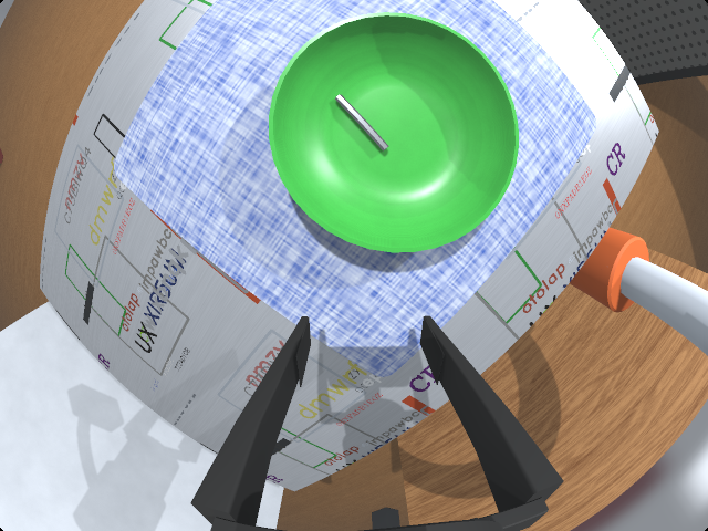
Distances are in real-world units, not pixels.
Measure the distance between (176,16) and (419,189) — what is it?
277 mm

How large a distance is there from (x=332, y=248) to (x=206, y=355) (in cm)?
17.3

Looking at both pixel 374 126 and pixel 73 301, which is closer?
pixel 374 126

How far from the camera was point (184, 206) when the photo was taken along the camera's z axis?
0.19m

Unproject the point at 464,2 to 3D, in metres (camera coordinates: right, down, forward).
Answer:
(0.091, -0.218, 0.139)

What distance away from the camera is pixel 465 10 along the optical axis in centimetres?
14.2

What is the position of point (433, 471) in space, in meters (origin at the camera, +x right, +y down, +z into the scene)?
(0.175, 0.456, 0.468)

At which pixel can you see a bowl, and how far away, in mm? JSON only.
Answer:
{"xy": [416, 115], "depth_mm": 171}

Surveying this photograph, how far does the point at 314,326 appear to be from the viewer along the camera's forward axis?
0.741ft

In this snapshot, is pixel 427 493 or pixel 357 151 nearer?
pixel 357 151

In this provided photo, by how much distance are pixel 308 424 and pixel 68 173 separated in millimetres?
405

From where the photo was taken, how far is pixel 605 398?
0.909 feet

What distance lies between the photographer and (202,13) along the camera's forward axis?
14.0cm

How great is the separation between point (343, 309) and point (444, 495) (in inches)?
19.87

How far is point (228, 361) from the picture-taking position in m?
0.24

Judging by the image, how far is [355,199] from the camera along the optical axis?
183 millimetres

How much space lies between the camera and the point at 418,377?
0.803 ft

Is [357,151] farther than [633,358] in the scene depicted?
No
